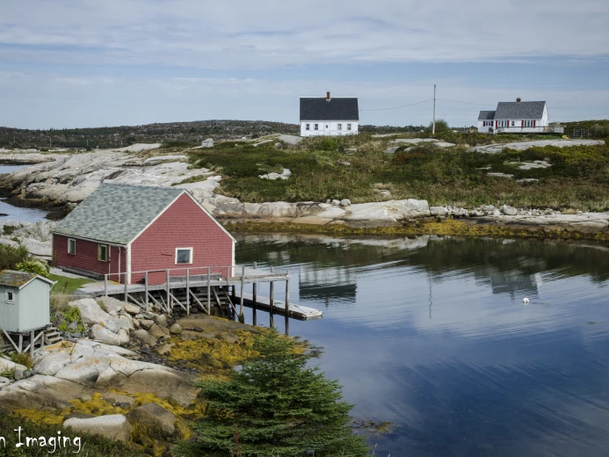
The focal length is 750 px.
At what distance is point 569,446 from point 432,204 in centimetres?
5195

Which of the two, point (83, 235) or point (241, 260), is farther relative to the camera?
point (241, 260)

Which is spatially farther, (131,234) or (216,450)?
(131,234)

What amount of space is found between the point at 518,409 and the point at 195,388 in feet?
34.7

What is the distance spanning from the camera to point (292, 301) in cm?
4000

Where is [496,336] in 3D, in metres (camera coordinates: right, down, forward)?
(8.56, 4.81, 33.71)

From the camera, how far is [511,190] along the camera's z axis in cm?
7576

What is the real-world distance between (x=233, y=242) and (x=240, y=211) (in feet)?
114

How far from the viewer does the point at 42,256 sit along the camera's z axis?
132ft

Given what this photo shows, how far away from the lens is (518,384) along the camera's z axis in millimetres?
27402

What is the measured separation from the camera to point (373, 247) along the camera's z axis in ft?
195

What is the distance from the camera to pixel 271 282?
35862mm

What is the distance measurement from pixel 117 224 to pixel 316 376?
20714 mm

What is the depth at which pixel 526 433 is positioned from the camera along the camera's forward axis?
23.0m

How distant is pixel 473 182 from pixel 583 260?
27.1 m

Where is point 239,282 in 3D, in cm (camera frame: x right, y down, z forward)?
(-304, 253, 3516)

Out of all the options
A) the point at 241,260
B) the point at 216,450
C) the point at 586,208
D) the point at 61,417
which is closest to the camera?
the point at 216,450

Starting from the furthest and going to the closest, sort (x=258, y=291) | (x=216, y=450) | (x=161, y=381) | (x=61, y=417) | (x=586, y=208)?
(x=586, y=208)
(x=258, y=291)
(x=161, y=381)
(x=61, y=417)
(x=216, y=450)

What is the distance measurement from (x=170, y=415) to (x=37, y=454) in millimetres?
7355

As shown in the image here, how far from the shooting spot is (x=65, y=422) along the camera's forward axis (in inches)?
729

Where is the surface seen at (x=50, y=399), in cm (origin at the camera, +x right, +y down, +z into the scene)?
(-706, 475, 2086)

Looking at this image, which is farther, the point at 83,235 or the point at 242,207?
the point at 242,207

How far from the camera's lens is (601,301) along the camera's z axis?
40871 mm
